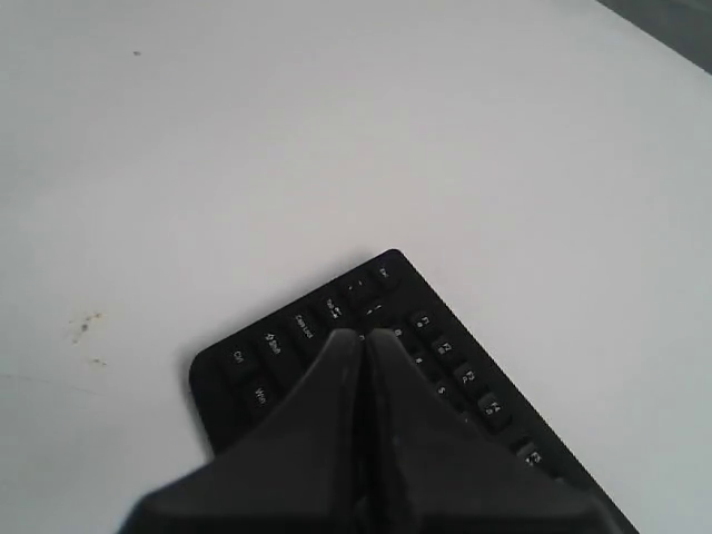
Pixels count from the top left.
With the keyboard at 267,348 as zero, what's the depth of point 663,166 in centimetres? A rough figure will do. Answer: Approx. 13 cm
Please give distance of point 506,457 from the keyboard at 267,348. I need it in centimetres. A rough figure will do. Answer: Approx. 24 cm
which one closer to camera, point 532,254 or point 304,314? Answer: Point 304,314
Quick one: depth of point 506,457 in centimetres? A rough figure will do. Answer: Approx. 7 cm
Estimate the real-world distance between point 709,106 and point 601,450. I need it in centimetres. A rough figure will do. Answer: Approx. 34 cm
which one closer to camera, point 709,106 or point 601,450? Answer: Point 601,450
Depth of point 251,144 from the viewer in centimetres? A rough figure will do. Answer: Approx. 41 cm
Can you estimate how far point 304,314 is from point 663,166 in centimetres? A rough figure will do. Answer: Approx. 31 cm
